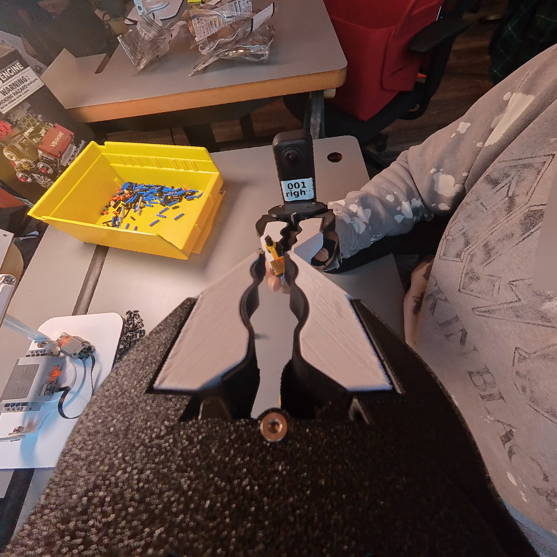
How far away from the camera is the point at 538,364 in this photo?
0.193 m

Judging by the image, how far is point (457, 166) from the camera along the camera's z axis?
32.4cm

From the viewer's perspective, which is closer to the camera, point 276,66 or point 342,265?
point 342,265

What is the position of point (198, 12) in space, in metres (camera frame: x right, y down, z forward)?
(-0.151, -0.504, 0.442)

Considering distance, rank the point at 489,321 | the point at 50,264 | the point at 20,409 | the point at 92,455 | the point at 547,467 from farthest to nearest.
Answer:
1. the point at 50,264
2. the point at 20,409
3. the point at 489,321
4. the point at 547,467
5. the point at 92,455

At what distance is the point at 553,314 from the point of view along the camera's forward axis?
186 millimetres

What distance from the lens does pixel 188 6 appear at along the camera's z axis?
2.494 feet

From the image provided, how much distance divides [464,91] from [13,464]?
2.757 metres

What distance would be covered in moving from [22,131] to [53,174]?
8.1 centimetres

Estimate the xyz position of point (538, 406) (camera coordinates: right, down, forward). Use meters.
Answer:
(0.213, 0.105, 0.191)

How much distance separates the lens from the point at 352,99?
0.856 meters

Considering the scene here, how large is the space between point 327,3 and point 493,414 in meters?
1.371

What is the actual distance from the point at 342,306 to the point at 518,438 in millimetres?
256

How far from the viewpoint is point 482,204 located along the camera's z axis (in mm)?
256

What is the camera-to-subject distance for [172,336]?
0.260 feet

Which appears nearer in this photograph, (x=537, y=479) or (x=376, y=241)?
(x=537, y=479)

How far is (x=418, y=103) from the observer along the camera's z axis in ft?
3.203
